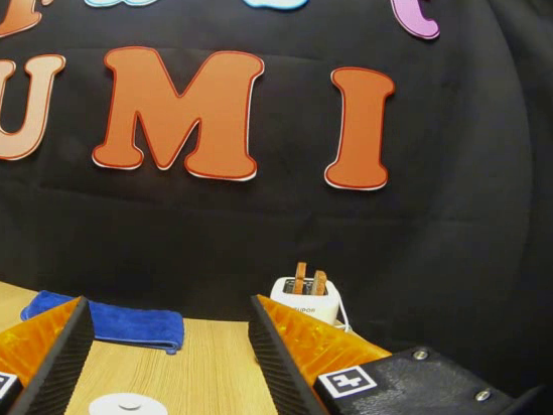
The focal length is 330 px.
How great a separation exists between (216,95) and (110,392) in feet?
2.256

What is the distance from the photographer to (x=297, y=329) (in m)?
0.131

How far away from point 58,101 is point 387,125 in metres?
0.811

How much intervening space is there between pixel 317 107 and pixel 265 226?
32.5cm

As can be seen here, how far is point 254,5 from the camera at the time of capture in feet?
2.241

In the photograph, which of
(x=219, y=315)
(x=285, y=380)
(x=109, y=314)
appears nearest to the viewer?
(x=285, y=380)

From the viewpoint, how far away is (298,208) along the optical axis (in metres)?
0.728

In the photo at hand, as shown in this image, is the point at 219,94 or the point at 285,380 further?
the point at 219,94

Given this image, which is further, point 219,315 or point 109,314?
point 219,315

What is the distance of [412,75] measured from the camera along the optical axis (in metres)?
0.736

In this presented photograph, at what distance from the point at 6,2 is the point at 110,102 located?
0.616m

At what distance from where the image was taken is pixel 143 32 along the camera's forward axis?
2.109 ft

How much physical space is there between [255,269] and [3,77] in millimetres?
895

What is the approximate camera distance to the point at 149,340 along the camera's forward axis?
54.8 centimetres

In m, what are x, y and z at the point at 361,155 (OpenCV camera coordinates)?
(0.200, -0.125, 0.720)

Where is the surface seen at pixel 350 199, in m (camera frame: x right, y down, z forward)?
(0.173, -0.015, 0.737)

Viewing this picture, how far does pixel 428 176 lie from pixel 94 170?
0.811 m

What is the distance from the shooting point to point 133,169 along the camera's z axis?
2.166ft

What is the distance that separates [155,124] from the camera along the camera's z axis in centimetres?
65.5

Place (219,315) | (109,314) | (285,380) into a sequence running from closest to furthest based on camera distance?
(285,380)
(109,314)
(219,315)

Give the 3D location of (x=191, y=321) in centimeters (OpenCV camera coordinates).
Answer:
(-18.5, 32.4, 73.2)

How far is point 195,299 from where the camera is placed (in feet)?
2.371

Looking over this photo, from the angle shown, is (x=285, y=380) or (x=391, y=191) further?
(x=391, y=191)
